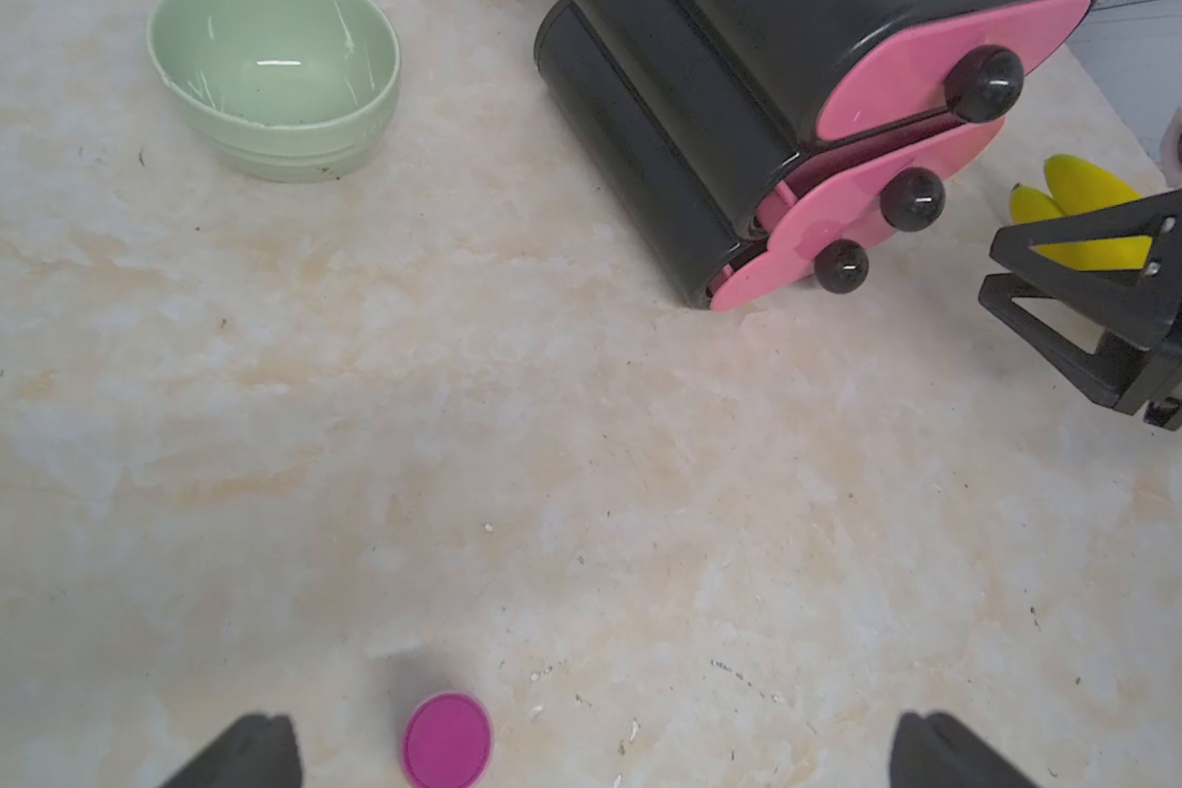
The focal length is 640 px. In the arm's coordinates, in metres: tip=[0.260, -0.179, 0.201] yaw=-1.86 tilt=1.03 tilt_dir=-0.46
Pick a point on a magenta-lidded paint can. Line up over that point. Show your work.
Magenta-lidded paint can: at (448, 744)
Going straight down, the gripper lands at: (452, 751)
Offset right in the image ≈ -0.002 m
Offset up in the image ≈ 0.003 m
Image right, in the arm's axes = (cos(yaw), sin(yaw)) = (cos(-1.86), sin(-1.86)) = (-0.285, -0.958)
Image up, in the arm's axes = (-sin(yaw), cos(yaw)) = (0.958, -0.285)
Move = offset right × image right + offset up × image up = -0.002 × (-0.285, -0.958) + 0.003 × (0.958, -0.285) = (0.003, 0.001) m
New position = tip + move = (0.260, -0.179) + (0.003, 0.001) = (0.263, -0.178) m
Length of the move = √(0.003² + 0.001²) = 0.003 m
Lined up before the move (within 0.02 m)? 0.003 < 0.02, so yes
